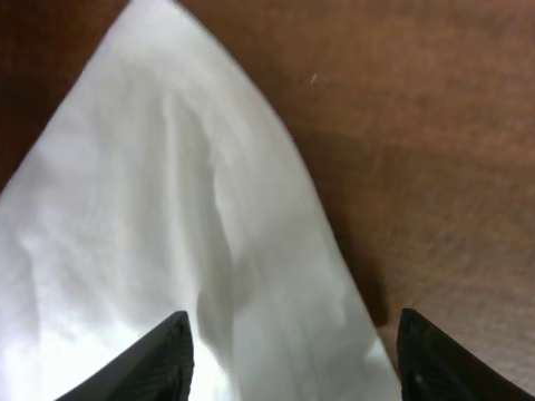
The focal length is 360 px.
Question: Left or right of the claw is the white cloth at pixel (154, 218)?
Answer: left

